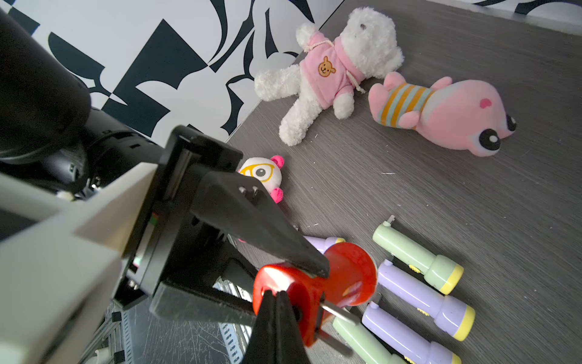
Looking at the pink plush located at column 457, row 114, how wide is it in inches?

4.5 inches.

